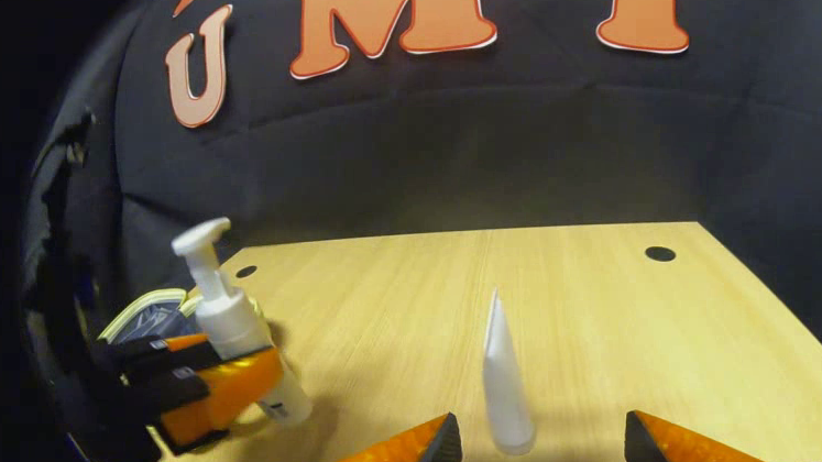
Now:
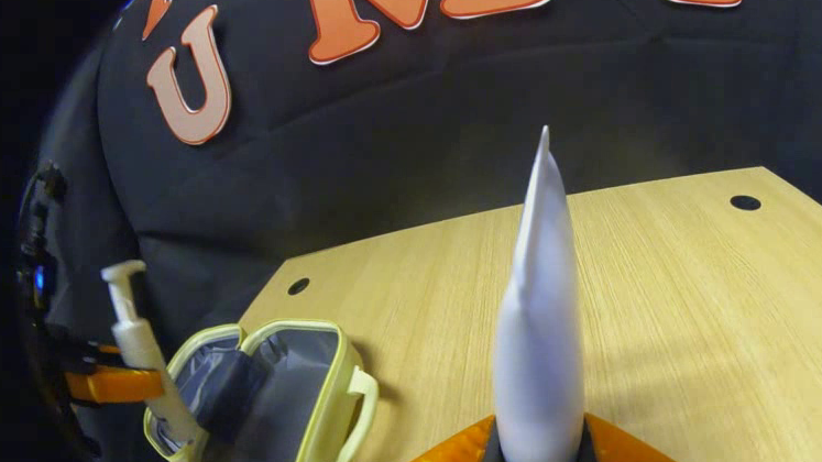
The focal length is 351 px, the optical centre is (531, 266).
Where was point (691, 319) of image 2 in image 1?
[554, 351]
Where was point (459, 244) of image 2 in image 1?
[382, 258]
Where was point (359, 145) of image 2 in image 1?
[316, 155]
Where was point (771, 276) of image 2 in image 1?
[658, 322]
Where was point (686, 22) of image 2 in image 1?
[625, 68]
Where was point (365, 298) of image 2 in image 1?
[295, 290]
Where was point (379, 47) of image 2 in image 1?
[345, 71]
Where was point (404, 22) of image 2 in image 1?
[368, 51]
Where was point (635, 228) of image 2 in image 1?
[539, 264]
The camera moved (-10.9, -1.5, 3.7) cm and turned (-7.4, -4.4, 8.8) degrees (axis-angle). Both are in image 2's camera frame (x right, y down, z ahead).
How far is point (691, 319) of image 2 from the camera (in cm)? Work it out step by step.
Same point in image 1: (554, 351)
Lens distortion: too large to triangulate
Estimated depth ≈ 35.8 cm
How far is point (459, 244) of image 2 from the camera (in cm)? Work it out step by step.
Same point in image 1: (382, 258)
Lens distortion: too large to triangulate
Estimated depth ≈ 57.5 cm
